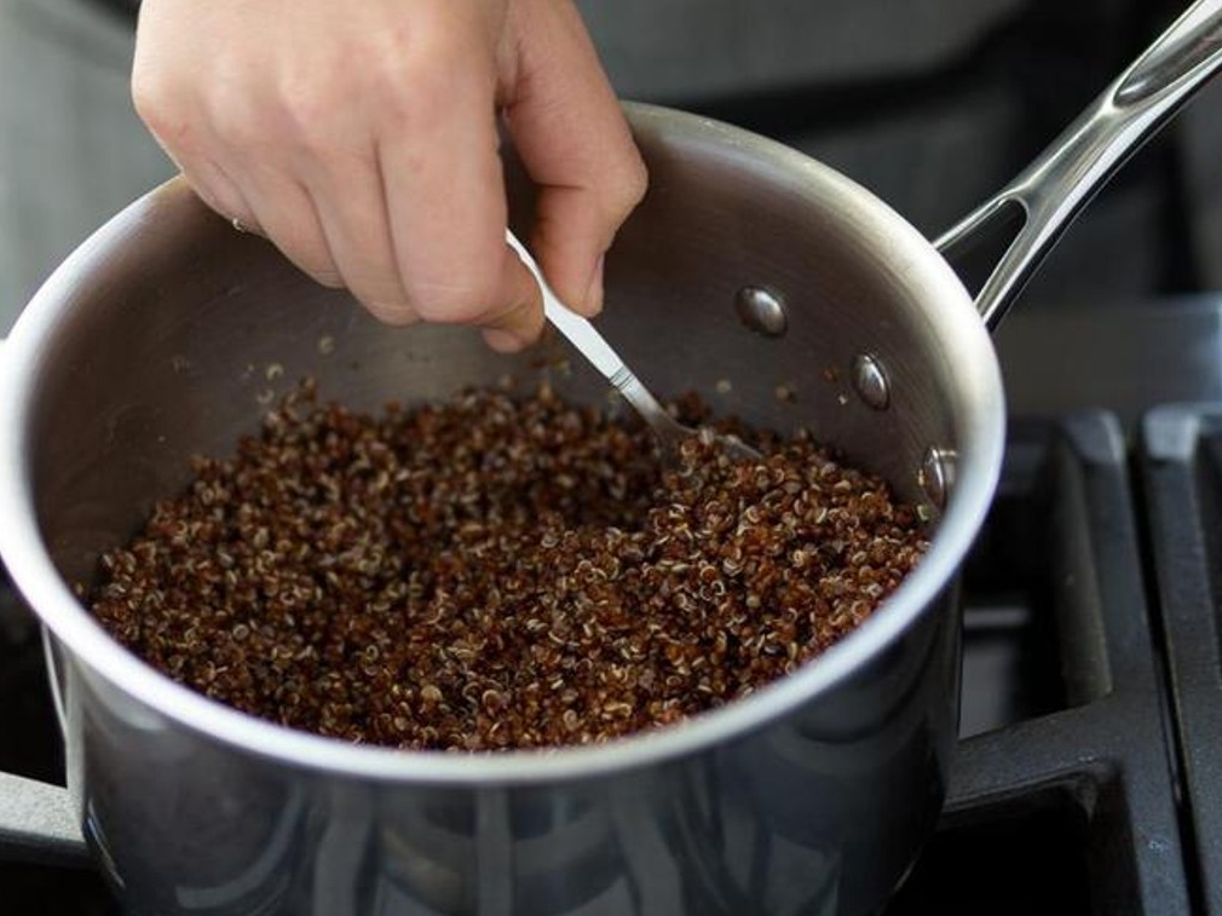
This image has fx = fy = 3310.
distance from the saucepan rim at x=551, y=760 to the fork at x=623, y=375: 0.175 m
range the stainless steel saucepan at x=553, y=830 to the cooked red quinoa at x=494, y=574: 0.140 m
range to the stainless steel saucepan: 0.592 m
depth diff the cooked red quinoa at x=494, y=574 - the saucepan rim at x=551, y=760: 0.147 m
